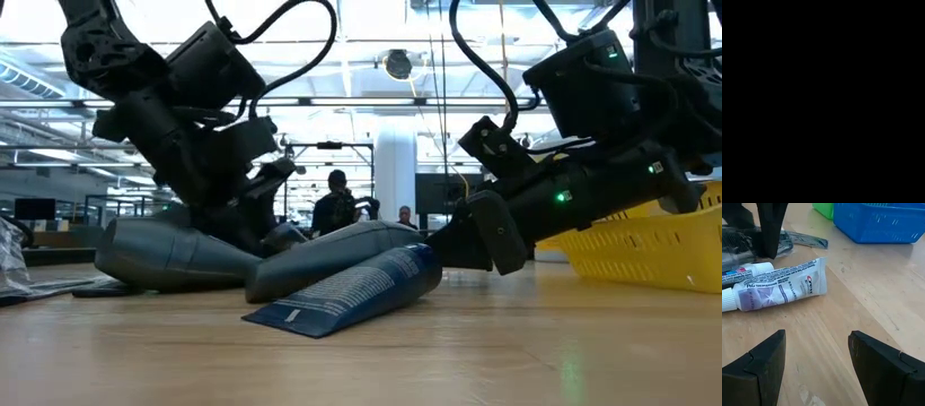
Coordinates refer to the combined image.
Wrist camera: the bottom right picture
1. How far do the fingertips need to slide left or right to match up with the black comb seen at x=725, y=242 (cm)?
left by 7.6
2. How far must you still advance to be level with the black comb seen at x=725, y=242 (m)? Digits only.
0.076
